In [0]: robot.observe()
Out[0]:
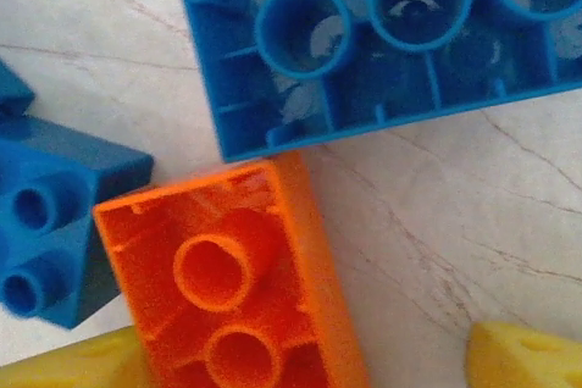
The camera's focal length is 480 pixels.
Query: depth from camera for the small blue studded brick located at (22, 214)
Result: 3.2 inches
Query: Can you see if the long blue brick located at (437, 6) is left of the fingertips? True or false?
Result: false
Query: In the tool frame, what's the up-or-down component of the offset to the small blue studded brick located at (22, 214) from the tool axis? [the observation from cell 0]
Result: up by 1.2 inches
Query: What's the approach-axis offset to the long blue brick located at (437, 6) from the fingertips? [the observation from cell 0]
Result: 0.7 inches
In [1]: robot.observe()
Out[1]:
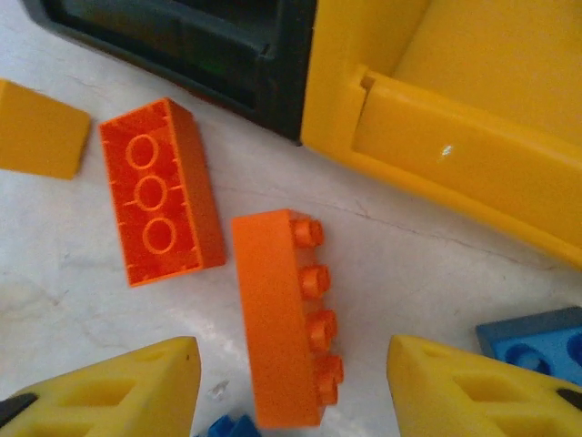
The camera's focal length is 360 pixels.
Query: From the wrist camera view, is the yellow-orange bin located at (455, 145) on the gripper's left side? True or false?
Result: false
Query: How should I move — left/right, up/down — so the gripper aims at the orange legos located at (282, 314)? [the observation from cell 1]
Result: left by 0.1 inches / up by 0.0 inches
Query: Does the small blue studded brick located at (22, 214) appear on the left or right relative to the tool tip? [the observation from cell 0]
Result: left
